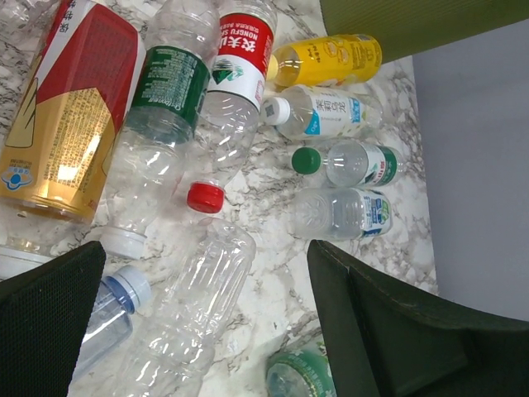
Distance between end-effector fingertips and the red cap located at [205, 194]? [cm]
16.3 cm
